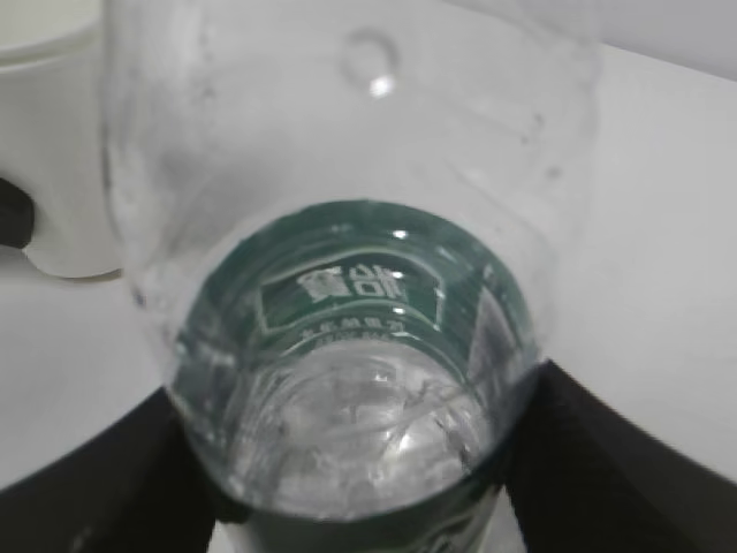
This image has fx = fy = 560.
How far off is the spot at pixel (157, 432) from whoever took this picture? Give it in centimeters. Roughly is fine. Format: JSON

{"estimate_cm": 8}

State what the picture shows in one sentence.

The picture shows a close-up of a clear bottle with a green label between dark gripper fingers, against a pale background.

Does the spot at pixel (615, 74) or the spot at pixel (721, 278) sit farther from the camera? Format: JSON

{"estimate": "spot at pixel (615, 74)"}

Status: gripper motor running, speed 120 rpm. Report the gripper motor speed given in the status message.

The gripper motor speed is 120 rpm.

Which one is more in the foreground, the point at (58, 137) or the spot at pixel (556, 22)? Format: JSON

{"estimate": "point at (58, 137)"}

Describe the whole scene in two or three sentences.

A clear plastic bottle with a green label carrying white characters fills the middle of the view, with dark, blurred shapes on both sides near the bottom that look like gripper fingers. A rounded white object with a black part stands at the upper left. The surroundings are a plain, pale surface.

